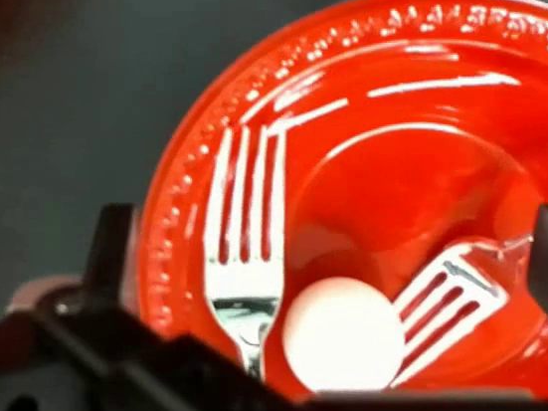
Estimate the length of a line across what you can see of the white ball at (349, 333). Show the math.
Actual size ≈ 3.9 cm
Opposite edges: (283, 335), (402, 333)
Apparent size = √((402 - 283)² + (335 - 333)²) = 119 px
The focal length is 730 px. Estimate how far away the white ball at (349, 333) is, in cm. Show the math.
Depth = focal length × actual size / apparent size = 730 × 3.9 / 119 = 23.9 cm
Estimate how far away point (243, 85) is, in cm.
20.9
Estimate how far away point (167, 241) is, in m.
0.221
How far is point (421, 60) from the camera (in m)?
0.211
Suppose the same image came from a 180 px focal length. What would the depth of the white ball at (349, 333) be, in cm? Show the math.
Depth = focal length × actual size / apparent size = 180 × 3.9 / 119 = 5.9 cm
